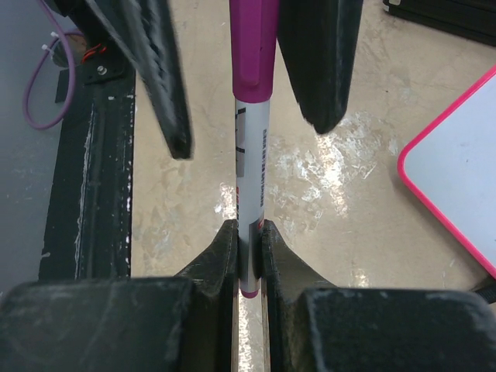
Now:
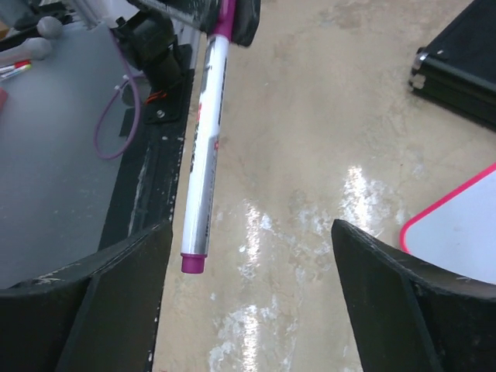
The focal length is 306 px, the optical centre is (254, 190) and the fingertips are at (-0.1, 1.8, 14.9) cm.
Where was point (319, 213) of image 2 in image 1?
[302, 156]
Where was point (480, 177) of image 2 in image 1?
[476, 88]
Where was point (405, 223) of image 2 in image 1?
[401, 151]
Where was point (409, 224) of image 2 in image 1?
[406, 151]
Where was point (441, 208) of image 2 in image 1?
[439, 127]
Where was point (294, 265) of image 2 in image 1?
[281, 217]
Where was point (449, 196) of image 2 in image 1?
[445, 113]
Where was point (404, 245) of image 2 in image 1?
[404, 174]
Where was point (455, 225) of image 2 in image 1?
[460, 141]
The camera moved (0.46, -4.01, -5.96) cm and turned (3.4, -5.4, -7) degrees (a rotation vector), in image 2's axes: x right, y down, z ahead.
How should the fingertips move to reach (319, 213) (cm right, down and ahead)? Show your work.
In image 1: (302, 156)
Lens distortion: small
Without the rotation = (302, 156) rotated by (-3.4, 5.4, 7) degrees = (335, 182)
Parallax in y = 182 - 213 = -31 px
Pixels from centre = 182 - 190 = -8 px
Depth = (focal length * move down - pixels from centre * move ahead) / parallax = (306 * (-4.01) - (-8) * (-5.96)) / (-31) = (-1227.06 - 47.68) / (-31) = -1274.74 / (-31) = 41.1 cm
Right of the camera = (x - centre x) * depth / focal length = (319 - 254) * 41.1 / 306 = 8.7 cm
Down from the camera = (y - centre y) * depth / focal length = (213 - 190) * 41.1 / 306 = 3.1 cm
From the fingertips = (right, down, depth) - fingertips = (8.7, 3.1, 41.1) - (-0.1, 1.8, 14.9) = (8.8, 1.3, 26.2) cm
Between the fingers? no
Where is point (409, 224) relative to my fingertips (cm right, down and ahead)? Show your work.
In image 1: (406, 151)
Lens distortion: small
Without the rotation = (406, 151) rotated by (-3.4, 5.4, 7) degrees = (446, 189)
Parallax in x = 446 - 409 = 37 px
Pixels from centre = 446 - 254 = 192 px
Depth = (focal length * move right - pixels from centre * move ahead) / parallax = (306 * 0.46 - 192 * (-5.96)) / 37 = (140.76 - (-1144.32)) / 37 = 1285.08 / 37 = 34.7 cm
Right of the camera ~ 17.9 cm
Down from the camera ~ 3.8 cm
From the fingertips = (right, down, depth) - fingertips = (17.9, 3.8, 34.7) - (-0.1, 1.8, 14.9) = (18.0, 2.0, 19.8) cm
Between the fingers? no
